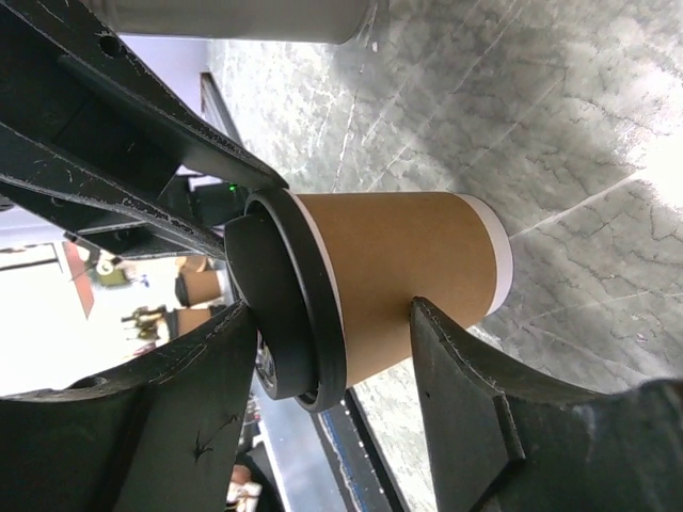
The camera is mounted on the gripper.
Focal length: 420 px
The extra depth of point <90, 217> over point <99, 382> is 4.1 inches.
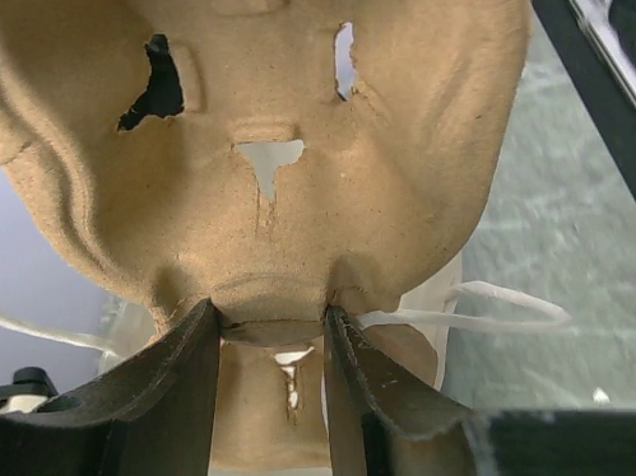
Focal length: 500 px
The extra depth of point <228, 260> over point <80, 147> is 1.2 inches.
